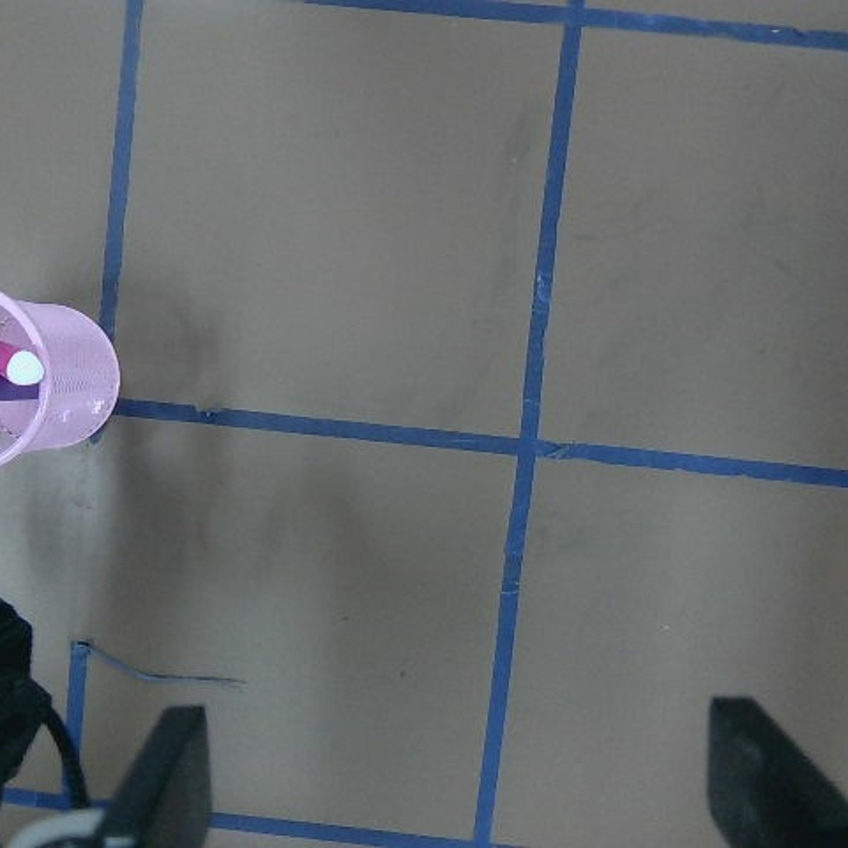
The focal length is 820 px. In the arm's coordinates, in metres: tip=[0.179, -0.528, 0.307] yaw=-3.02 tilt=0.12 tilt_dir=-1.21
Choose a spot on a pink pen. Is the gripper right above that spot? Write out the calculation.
Pink pen: pixel (22, 370)
Going straight down, the gripper lands at: (431, 524)
Gap right in the image ≈ -0.175 m
Gap up in the image ≈ 0.086 m
Image right, in the arm's axes = (cos(yaw), sin(yaw)) = (cos(-3.02), sin(-3.02)) = (-0.993, -0.121)
Image up, in the arm's axes = (-sin(yaw), cos(yaw)) = (0.121, -0.993)
Move = gap right * image right + gap up * image up = -0.175 * (-0.993, -0.121) + 0.086 * (0.121, -0.993) = (0.184, -0.064) m
Goal = tip + move = (0.179, -0.528) + (0.184, -0.064) = (0.363, -0.592) m
Distance to move = sqrt(0.184^2 + (-0.064)^2) = 0.195 m
Lined up (within 0.02 m)? 0.195 >= 0.02, so no
